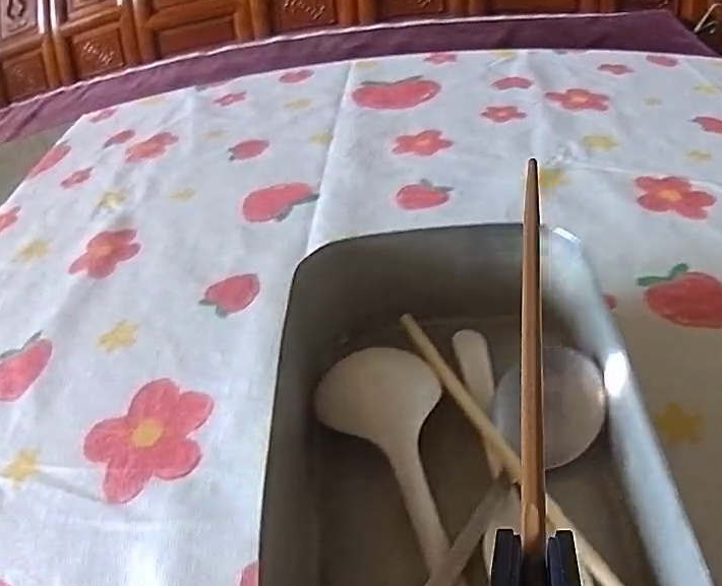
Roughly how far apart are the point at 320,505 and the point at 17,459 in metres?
0.18

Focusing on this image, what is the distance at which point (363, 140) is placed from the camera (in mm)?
486

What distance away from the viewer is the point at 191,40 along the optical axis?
4.162 feet

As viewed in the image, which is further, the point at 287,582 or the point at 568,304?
the point at 568,304

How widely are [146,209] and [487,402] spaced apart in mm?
323

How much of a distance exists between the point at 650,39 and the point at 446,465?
103.2 centimetres

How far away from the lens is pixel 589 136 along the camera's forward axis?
45.2cm

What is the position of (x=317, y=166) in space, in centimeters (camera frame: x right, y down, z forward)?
(-3.5, -9.4, 46.3)

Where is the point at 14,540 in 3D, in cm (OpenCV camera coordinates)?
(-17.3, 10.4, 24.8)

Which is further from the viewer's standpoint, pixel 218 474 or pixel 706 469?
pixel 218 474

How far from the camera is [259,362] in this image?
30.9cm

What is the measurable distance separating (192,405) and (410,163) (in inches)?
9.40

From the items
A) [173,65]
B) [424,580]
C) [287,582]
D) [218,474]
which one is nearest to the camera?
[287,582]

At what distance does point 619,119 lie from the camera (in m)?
0.47

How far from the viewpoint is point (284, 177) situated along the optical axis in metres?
0.46

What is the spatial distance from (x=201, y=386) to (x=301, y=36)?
105.1 cm

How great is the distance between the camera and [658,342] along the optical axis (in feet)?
0.90

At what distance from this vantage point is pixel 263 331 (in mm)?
326

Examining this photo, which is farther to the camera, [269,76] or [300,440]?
[269,76]

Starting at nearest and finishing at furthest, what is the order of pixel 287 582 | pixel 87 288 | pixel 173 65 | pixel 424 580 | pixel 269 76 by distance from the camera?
1. pixel 287 582
2. pixel 424 580
3. pixel 87 288
4. pixel 269 76
5. pixel 173 65

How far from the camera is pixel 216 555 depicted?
0.747 feet

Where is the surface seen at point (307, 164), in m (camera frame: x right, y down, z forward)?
(-0.043, -0.097, 0.467)

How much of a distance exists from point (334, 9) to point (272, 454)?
47.57 inches
